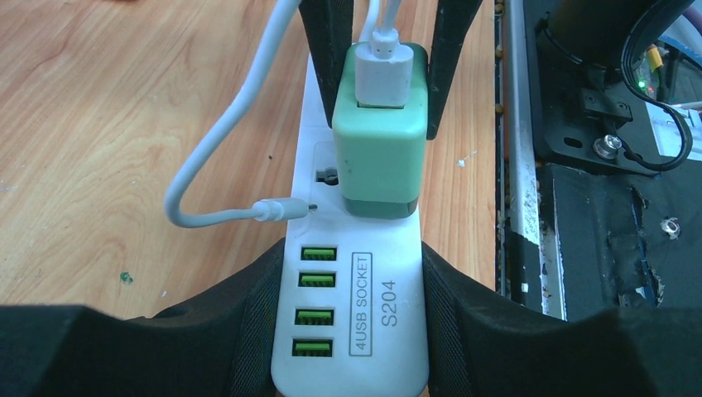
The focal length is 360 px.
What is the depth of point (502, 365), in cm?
6.2
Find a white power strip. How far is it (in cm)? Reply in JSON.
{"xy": [354, 351], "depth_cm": 11.0}
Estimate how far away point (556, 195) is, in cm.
19.1
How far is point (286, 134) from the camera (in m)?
0.19
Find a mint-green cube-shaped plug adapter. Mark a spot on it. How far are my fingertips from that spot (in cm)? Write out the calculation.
Where the fingertips would meet: at (355, 246), depth ≈ 14.9 cm
Mint-green cube-shaped plug adapter: at (378, 134), depth ≈ 9.3 cm
Ahead = object depth - fingertip depth = 9.3 - 14.9 = -5.6 cm
Right of the fingertips ≈ 0.6 cm
Down from the fingertips ≈ -3.6 cm
Distance = √(ahead² + right² + down²) = √((-5.6)² + 0.6² + (-3.6)²) = 6.7 cm
